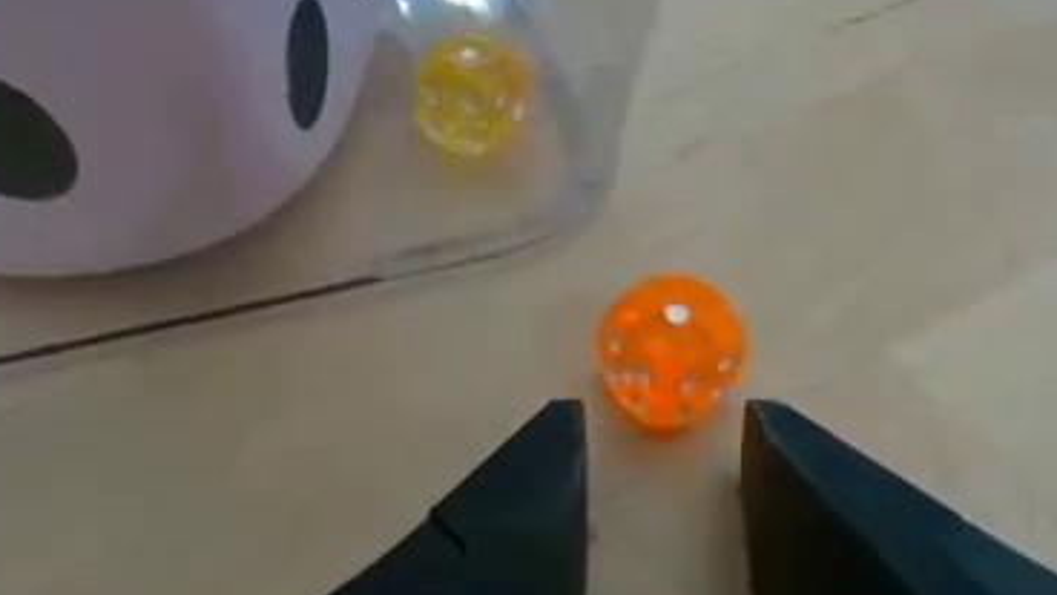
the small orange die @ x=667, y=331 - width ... 0.019 m
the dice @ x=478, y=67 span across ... 0.018 m
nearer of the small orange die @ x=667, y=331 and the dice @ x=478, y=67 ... The small orange die
